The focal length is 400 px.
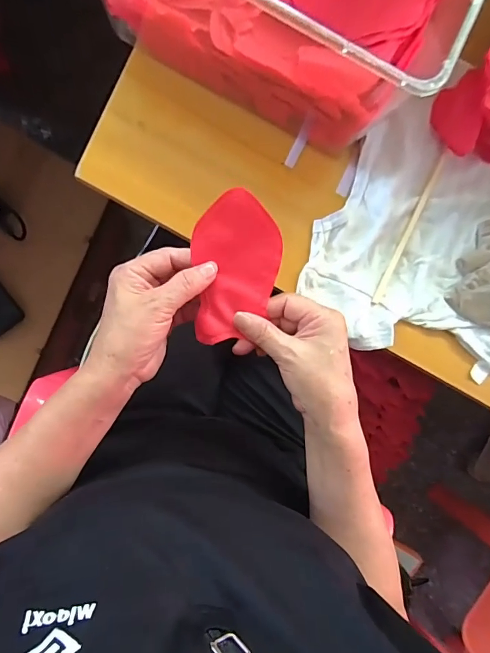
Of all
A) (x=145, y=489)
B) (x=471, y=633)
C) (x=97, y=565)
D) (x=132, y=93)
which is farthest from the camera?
(x=471, y=633)

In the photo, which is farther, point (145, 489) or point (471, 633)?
point (471, 633)

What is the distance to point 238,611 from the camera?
0.19m

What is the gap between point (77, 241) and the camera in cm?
73.7

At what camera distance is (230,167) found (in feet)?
1.47

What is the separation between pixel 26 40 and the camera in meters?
0.95

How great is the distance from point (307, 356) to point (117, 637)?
0.23m

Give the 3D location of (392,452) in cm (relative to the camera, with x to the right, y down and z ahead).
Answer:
(33.2, 29.0, 89.3)

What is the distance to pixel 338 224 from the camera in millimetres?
444

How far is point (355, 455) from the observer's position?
1.084ft

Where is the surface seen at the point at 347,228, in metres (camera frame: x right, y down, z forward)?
(0.104, -0.095, 0.446)

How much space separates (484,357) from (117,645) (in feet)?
1.50

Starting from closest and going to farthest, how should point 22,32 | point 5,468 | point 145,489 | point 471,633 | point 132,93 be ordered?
point 145,489
point 5,468
point 132,93
point 471,633
point 22,32

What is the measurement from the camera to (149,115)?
17.24 inches

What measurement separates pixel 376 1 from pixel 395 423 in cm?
69.3

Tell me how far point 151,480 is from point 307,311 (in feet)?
0.59

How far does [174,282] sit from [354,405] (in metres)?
0.17

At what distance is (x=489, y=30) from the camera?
51.3cm

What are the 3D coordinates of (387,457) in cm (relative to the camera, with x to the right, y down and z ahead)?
(32.6, 30.5, 90.4)

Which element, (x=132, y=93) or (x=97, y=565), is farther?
(x=132, y=93)

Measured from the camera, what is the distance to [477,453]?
0.99m

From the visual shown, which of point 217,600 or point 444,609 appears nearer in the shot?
point 217,600

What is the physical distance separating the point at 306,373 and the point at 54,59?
0.98 m
